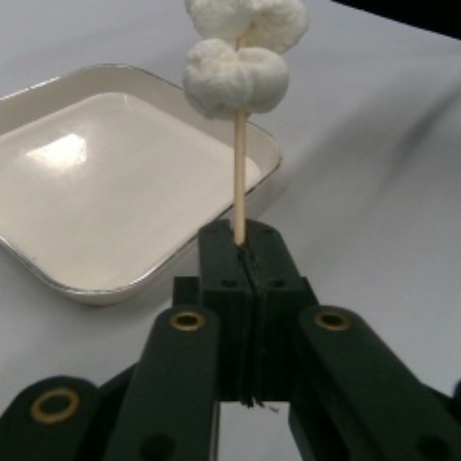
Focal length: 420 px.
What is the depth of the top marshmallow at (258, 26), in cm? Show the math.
True span: about 3.1 cm
Edges: (196, 26), (306, 26)
Span in the image = 306 - 196 = 110 px
Distance = focal length * true span / span in the image = 420 * 3.1 / 110 = 11.8 cm
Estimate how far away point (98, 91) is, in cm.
28.3
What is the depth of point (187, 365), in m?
0.061
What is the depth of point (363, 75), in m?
0.350
